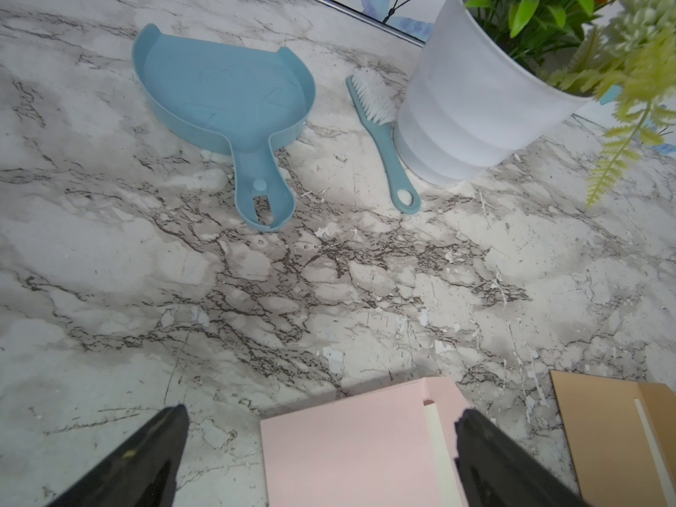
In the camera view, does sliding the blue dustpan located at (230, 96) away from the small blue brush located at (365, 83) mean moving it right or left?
left
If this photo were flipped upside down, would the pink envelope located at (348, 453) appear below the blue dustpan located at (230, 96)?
no
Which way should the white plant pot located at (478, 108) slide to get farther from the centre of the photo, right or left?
right
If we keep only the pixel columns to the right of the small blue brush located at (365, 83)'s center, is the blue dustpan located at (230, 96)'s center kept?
no
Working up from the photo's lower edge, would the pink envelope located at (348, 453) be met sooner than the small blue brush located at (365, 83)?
yes
